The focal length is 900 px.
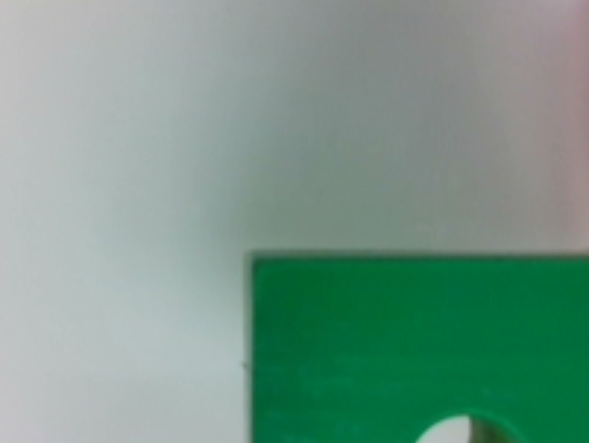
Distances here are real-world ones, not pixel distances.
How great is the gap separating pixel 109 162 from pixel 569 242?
10.4 centimetres

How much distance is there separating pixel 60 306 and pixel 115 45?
0.059m

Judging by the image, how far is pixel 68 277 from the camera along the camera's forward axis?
0.197 meters

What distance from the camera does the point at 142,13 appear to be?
0.196 m

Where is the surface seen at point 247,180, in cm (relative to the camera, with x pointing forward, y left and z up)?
(20.0, 1.0, 0.9)

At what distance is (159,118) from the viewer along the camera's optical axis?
19.7 centimetres

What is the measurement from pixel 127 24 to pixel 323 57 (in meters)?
0.044

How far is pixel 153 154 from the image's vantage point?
19.7 cm

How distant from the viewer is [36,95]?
7.66 inches

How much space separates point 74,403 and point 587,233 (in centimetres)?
12.0

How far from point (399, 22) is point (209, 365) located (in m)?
0.087

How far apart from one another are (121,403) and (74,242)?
0.038 m

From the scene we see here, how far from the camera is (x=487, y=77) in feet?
0.667

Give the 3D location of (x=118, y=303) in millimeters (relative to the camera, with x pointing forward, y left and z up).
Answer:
(198, 39, -18)

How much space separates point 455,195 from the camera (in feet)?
0.668

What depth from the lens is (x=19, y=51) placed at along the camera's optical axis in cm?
19.4

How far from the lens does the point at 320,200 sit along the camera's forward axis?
201mm

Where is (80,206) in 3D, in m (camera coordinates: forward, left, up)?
(0.196, 0.047, 0.003)
